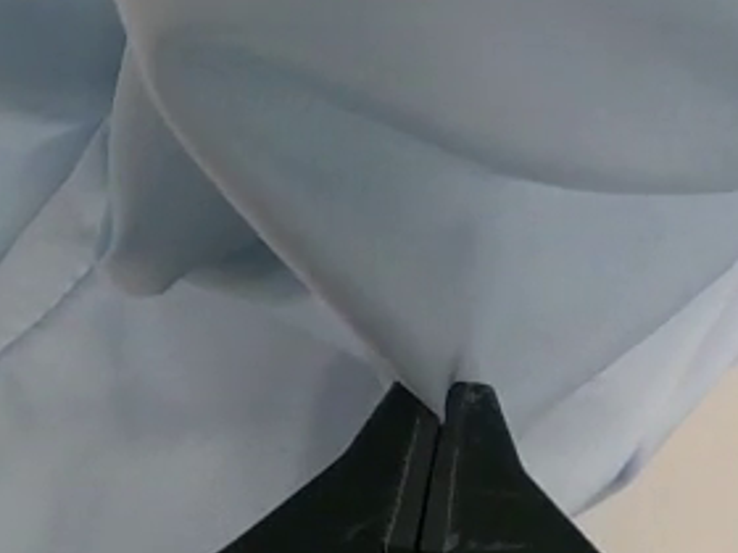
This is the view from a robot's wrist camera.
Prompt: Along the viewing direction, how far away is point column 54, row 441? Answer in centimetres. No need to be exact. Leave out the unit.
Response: 21

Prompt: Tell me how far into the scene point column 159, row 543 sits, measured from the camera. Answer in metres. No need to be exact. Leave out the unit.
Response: 0.23

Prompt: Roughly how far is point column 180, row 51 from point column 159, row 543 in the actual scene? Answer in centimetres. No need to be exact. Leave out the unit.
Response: 12

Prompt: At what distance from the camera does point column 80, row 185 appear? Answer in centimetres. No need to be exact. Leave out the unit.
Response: 19

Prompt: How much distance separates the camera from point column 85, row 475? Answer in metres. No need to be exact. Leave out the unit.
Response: 0.22

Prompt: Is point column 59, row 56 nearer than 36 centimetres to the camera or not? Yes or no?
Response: Yes

